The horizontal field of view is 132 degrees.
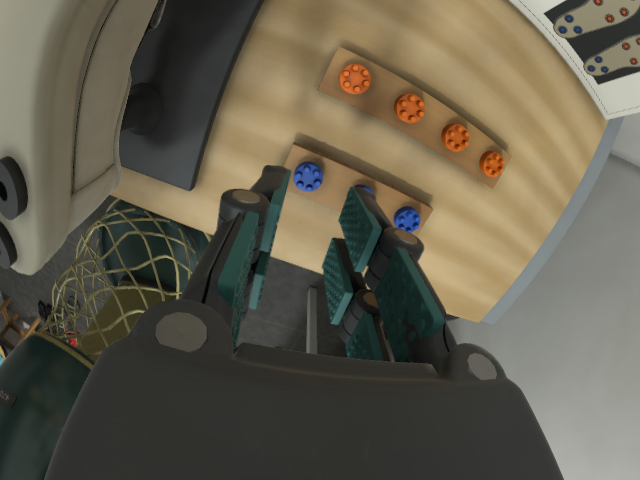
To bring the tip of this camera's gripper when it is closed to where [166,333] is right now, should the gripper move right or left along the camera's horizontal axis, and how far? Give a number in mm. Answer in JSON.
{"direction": "left", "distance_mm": 17}

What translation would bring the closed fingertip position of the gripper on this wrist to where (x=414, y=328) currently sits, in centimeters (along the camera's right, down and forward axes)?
(3.0, 2.3, -6.3)

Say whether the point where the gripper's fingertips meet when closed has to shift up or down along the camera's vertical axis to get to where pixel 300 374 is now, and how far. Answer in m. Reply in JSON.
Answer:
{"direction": "down", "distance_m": 0.020}

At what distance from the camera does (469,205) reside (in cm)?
23.7

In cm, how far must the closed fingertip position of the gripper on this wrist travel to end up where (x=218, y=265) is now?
7.7

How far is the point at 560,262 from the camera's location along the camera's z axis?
662 millimetres

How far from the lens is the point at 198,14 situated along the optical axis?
0.456ft

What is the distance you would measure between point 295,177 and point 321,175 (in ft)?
0.06

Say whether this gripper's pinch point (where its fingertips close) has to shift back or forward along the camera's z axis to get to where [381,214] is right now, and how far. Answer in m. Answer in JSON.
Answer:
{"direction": "back", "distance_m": 0.019}

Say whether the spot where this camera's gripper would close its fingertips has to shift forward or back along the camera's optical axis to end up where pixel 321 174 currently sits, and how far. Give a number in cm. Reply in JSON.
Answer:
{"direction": "forward", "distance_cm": 7.1}

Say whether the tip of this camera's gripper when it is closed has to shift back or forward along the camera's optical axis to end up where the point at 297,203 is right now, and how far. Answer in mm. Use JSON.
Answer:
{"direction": "forward", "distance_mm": 103}

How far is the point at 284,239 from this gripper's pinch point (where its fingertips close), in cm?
12.3

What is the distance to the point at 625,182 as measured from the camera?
17.94 inches

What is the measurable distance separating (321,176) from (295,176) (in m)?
0.02

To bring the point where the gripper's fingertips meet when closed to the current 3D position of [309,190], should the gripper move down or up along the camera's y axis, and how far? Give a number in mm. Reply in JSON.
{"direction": "up", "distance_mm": 36}

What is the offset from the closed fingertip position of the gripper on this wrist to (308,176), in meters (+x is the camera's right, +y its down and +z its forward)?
(-0.003, -0.046, 0.071)

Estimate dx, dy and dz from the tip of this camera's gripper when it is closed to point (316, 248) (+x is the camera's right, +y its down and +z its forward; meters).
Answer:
(0.002, 0.009, 0.126)

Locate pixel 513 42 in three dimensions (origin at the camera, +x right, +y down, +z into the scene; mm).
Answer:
(170, -173, 157)

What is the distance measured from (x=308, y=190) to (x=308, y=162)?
0.069ft

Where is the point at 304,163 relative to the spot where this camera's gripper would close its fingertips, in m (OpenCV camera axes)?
(-0.006, -0.055, 0.069)
